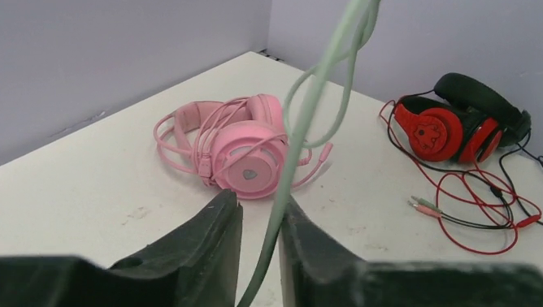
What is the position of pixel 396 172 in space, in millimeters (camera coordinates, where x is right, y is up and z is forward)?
(197, -30, 555)

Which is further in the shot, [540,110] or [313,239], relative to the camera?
[540,110]

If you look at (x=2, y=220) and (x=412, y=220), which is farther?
(x=412, y=220)

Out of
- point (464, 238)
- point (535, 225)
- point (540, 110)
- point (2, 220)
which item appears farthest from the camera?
point (540, 110)

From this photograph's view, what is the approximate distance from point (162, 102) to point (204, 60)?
156 millimetres

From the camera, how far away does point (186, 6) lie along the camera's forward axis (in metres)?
0.64

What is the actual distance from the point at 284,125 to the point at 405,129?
0.778 ft

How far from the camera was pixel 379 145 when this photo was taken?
23.86 inches

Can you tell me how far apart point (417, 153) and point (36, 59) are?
22.87 inches

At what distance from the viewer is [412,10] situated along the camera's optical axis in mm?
684

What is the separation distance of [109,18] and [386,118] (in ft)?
1.68

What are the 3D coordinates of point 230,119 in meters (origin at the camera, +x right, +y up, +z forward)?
(-0.058, 0.048, 0.501)

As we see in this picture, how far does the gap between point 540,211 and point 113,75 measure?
2.243ft

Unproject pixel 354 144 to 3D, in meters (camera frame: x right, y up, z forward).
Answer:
(0.143, 0.016, 0.604)

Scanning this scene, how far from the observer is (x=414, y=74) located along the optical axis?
0.73 m

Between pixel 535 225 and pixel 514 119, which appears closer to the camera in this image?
pixel 535 225

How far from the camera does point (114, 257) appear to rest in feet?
1.26

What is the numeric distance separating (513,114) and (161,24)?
0.59 m

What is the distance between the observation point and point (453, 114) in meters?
0.55

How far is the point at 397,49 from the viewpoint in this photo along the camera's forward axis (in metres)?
0.73

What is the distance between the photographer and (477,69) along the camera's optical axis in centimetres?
66.7

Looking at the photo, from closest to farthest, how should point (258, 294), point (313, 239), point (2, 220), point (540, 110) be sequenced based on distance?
point (313, 239)
point (258, 294)
point (2, 220)
point (540, 110)

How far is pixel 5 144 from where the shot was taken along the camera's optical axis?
1.564ft
